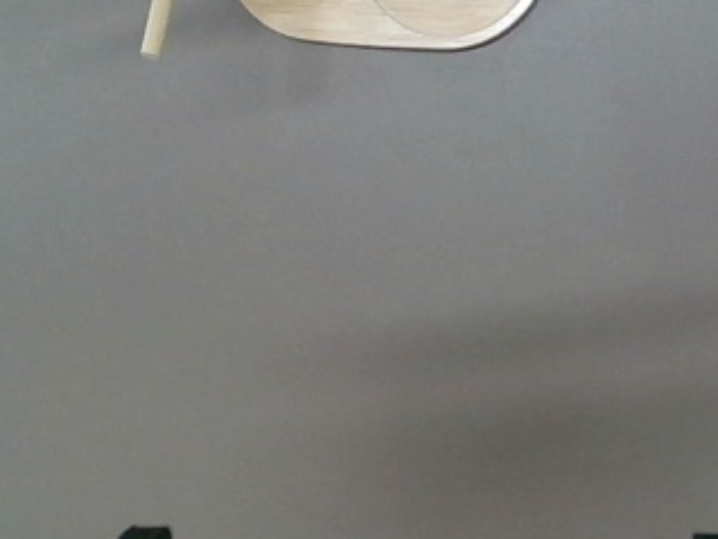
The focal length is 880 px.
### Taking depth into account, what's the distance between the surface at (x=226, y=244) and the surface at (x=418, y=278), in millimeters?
Looks like 138mm.

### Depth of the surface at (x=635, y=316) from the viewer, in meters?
Approximately 0.572m.

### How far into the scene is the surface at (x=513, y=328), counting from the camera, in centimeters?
Roughly 59.5cm.

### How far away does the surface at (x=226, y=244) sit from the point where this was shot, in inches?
Depth: 25.0in.

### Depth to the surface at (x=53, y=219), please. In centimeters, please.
66.6cm or so.

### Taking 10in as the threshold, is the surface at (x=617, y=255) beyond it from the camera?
yes

